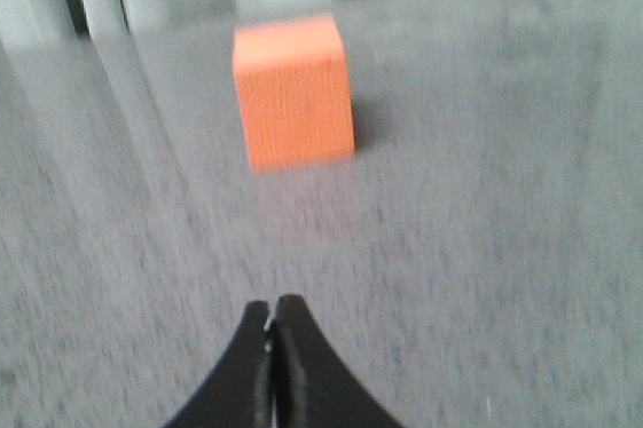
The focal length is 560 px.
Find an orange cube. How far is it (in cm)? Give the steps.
Pixel: (293, 90)
Opposite edges: (238, 101), (349, 85)
Size in the image = sqrt((349 - 238)**2 + (101 - 85)**2) = 112 px
Physical size ~ 6.0 cm
Depth = focal length * physical size / size in the image = 560 * 6.0 / 112 = 30.0 cm
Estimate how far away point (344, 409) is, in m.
0.074
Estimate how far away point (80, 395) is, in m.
0.199
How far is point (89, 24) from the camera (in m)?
0.636
